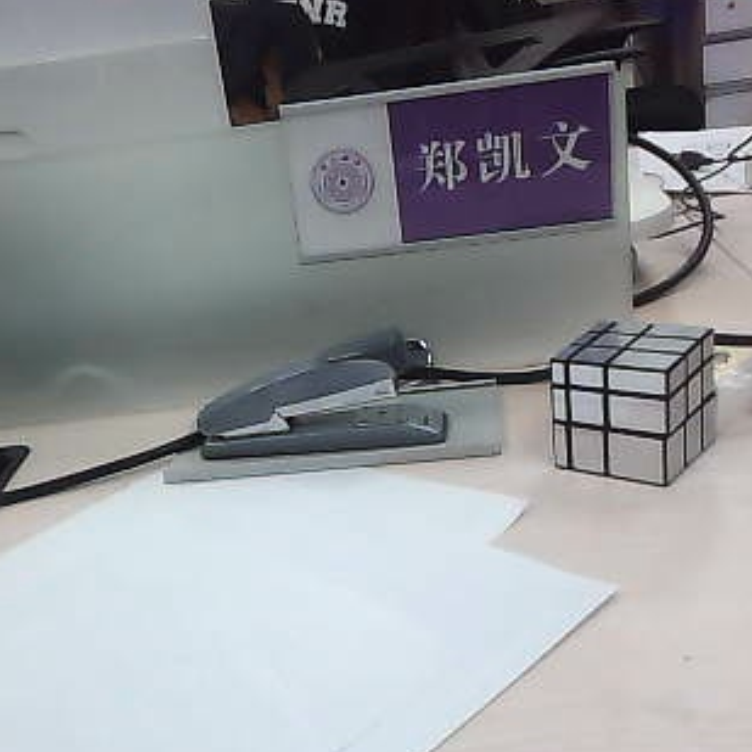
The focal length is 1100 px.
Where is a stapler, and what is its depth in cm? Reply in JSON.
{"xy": [334, 400], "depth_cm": 59.5}
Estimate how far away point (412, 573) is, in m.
0.475
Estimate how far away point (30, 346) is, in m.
0.701
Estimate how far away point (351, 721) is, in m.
0.389
